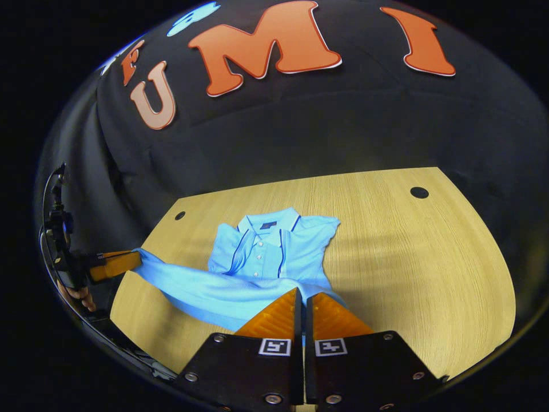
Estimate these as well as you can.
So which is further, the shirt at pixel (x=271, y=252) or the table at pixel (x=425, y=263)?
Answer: The shirt
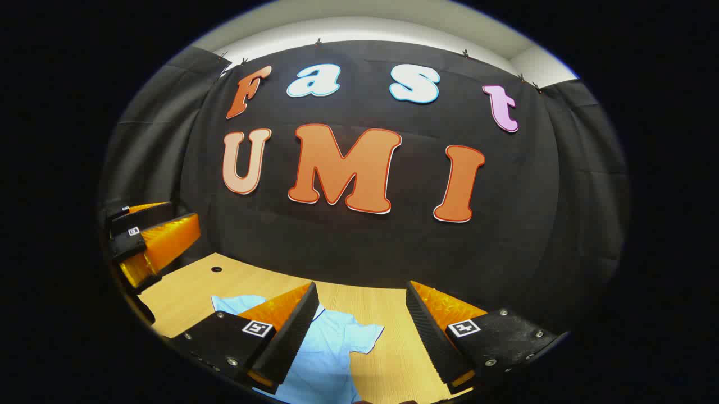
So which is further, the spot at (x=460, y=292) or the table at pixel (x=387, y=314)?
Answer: The spot at (x=460, y=292)
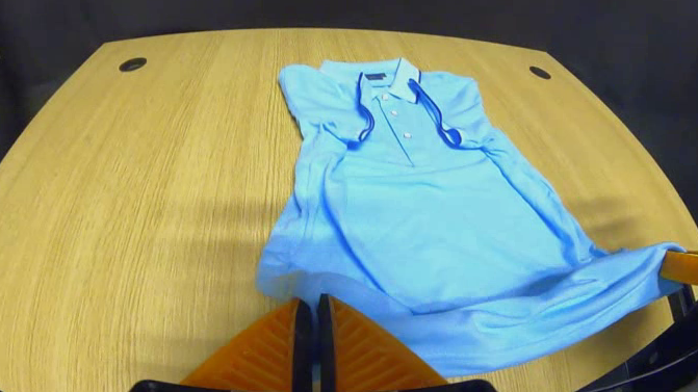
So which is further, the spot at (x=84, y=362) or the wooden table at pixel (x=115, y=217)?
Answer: The wooden table at pixel (x=115, y=217)
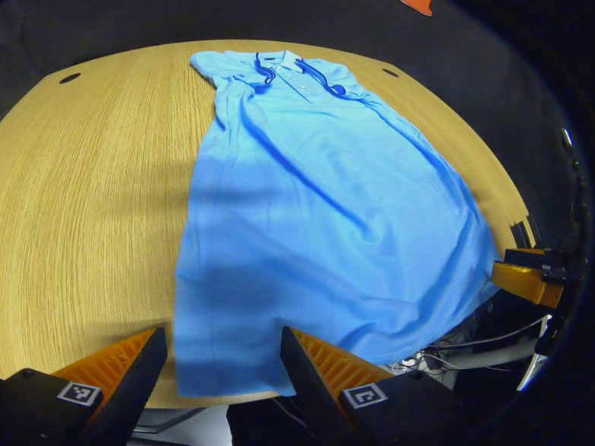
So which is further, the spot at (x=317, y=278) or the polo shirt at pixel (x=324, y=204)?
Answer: The polo shirt at pixel (x=324, y=204)
